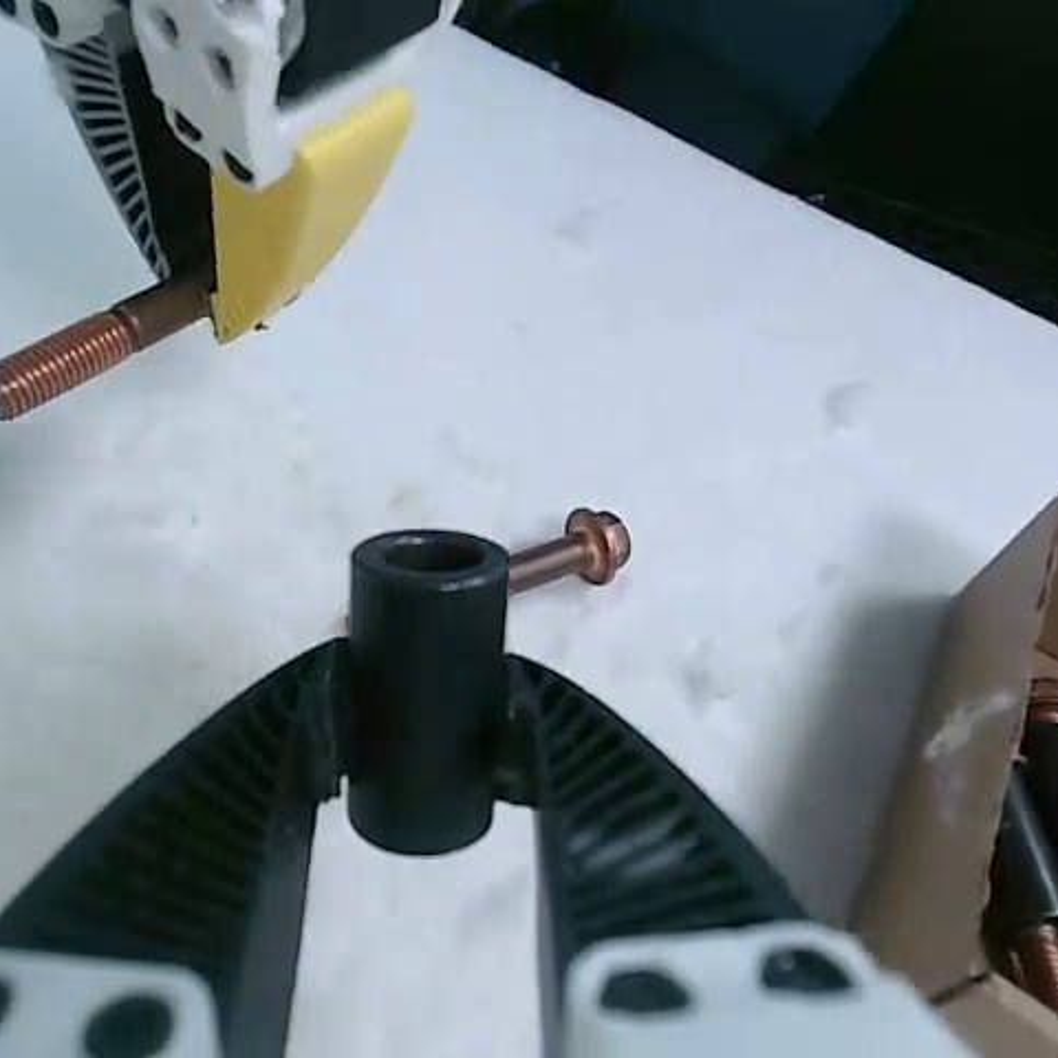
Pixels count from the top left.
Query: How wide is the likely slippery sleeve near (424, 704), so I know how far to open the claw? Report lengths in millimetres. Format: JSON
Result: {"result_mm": 21}
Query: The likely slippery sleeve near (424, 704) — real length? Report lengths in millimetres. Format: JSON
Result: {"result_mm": 44}
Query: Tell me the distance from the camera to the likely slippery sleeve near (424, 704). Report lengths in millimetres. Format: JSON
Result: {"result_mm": 129}
